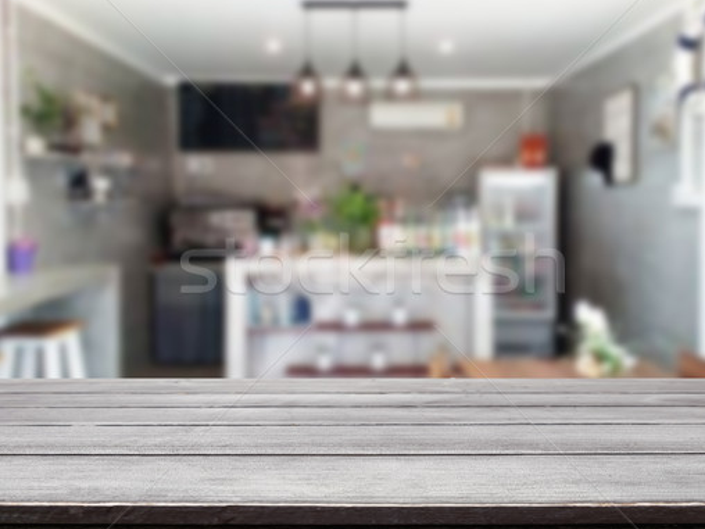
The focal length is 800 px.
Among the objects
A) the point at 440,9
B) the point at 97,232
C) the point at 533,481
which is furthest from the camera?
the point at 97,232

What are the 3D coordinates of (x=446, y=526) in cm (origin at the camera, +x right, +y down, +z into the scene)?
(7, 20, 60)

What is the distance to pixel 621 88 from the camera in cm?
427

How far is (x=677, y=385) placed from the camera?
98 centimetres

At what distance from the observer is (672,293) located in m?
3.63

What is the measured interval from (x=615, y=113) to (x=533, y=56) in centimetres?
67

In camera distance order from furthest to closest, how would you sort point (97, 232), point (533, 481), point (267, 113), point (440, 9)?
point (267, 113), point (97, 232), point (440, 9), point (533, 481)

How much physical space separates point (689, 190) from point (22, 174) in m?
2.81

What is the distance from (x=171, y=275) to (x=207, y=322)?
389 millimetres

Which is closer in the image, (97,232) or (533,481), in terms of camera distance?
(533,481)

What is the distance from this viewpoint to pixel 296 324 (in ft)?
12.1

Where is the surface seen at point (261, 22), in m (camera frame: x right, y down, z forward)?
(-0.45, -1.19, 3.93)

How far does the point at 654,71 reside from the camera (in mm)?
3793

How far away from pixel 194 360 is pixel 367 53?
227 cm

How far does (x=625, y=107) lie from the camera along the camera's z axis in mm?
4158

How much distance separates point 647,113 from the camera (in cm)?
386

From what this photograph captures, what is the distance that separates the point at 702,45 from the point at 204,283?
134 inches

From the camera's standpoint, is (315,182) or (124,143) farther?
(315,182)

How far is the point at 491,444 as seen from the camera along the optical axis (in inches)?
28.5

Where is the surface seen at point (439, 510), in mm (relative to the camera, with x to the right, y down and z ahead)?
(64, 182, 590)

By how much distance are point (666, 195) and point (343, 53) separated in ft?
6.86

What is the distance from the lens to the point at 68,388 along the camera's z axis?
952 mm
